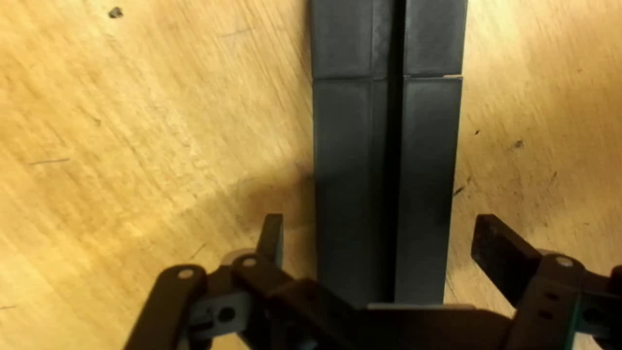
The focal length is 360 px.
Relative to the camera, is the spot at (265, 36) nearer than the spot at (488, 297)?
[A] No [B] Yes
[B] Yes

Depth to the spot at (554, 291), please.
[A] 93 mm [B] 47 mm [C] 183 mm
[A] 93 mm

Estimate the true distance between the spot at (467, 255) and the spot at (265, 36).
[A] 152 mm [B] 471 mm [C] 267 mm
[A] 152 mm

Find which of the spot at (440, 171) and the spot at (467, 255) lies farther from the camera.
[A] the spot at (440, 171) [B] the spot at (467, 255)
[B] the spot at (467, 255)

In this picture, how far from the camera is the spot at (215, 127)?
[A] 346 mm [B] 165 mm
[B] 165 mm

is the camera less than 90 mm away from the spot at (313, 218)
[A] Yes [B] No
[B] No

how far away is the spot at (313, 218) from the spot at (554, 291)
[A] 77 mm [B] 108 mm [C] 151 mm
[B] 108 mm

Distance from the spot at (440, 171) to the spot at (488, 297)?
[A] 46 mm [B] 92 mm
[B] 92 mm

